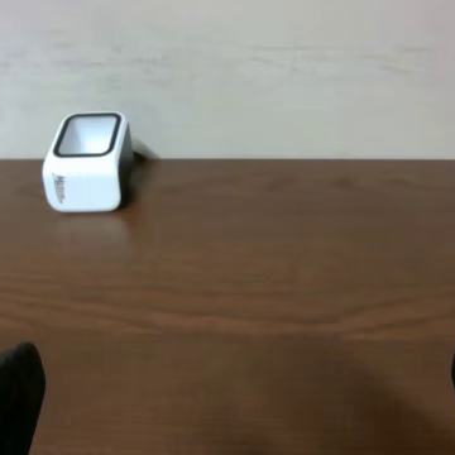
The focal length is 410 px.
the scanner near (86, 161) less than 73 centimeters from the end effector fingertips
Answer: Yes.
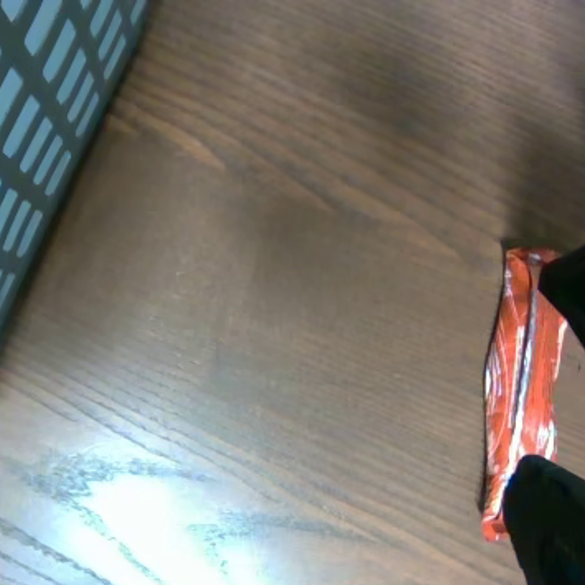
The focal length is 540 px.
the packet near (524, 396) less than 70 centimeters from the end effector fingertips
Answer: Yes.
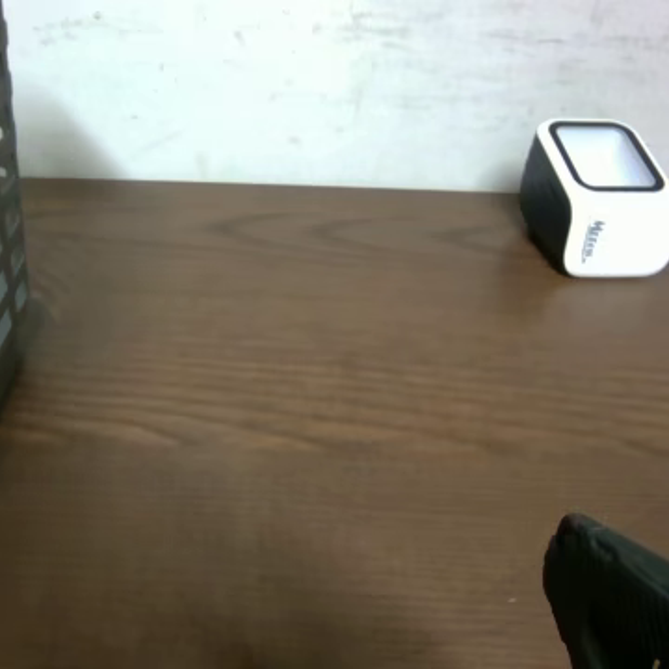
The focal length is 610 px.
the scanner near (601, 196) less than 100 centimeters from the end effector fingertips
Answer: Yes.
